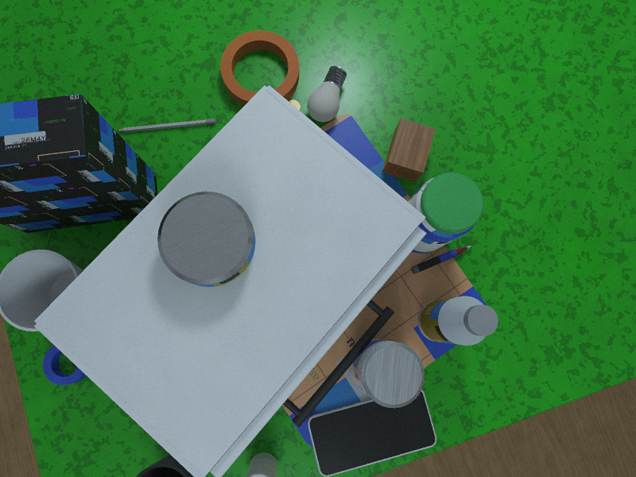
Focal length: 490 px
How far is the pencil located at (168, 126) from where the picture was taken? Depth: 25.9 in.
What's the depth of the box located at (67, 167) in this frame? 17.1 in or so.
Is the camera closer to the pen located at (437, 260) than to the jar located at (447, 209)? No
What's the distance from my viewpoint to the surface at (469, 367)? 24.7 in from the camera.
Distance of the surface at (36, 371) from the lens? Roughly 23.8 in from the viewpoint.
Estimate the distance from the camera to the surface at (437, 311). That's 21.7 in.
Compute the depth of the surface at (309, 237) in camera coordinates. It's 18.8 in away.
